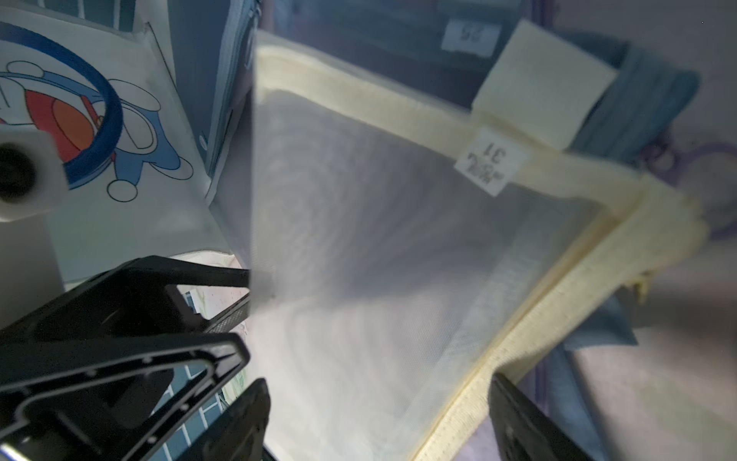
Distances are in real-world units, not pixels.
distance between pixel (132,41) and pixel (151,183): 19.9 centimetres.
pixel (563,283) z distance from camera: 8.5 centimetres.
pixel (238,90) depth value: 19.2 centimetres.
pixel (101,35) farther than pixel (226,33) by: 14.9 centimetres.
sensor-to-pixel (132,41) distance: 33.7 centimetres.
